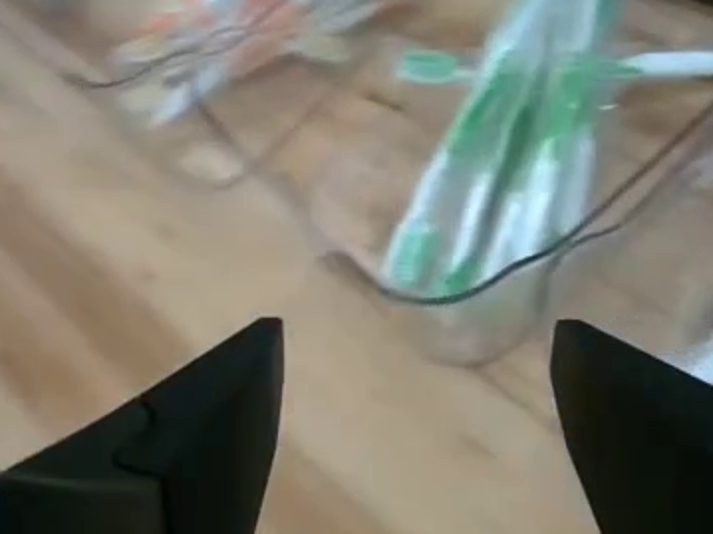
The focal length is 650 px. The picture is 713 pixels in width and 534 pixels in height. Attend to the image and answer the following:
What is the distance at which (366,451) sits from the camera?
0.954ft

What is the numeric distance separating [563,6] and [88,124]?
1.005ft

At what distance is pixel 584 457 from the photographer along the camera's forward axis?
94 mm

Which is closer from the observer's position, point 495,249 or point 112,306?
point 495,249

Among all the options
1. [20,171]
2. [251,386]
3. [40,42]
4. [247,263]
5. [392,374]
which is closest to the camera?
[251,386]

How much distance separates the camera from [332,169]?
0.363 meters

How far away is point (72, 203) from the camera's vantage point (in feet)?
1.305

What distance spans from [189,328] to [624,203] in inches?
9.00

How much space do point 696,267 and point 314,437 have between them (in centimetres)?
19.0

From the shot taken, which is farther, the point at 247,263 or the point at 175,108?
the point at 175,108

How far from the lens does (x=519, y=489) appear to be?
0.883 ft

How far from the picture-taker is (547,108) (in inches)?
11.35

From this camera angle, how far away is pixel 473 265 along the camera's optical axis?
280mm

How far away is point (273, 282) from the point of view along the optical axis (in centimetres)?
34.0

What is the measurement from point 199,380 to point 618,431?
0.054 meters

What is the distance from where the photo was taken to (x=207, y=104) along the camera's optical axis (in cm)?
40.7

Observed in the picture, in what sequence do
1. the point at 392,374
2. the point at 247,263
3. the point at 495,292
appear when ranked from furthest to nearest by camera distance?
the point at 247,263
the point at 392,374
the point at 495,292

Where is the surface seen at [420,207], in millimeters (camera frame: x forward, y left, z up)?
(295, -29, 28)

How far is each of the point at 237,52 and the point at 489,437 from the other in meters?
0.274

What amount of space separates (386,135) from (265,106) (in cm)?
8.4

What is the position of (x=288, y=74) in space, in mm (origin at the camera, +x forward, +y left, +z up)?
(403, 43, 122)

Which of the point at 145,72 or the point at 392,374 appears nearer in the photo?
the point at 392,374

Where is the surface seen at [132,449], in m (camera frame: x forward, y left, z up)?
(0.063, 0.022, -0.018)
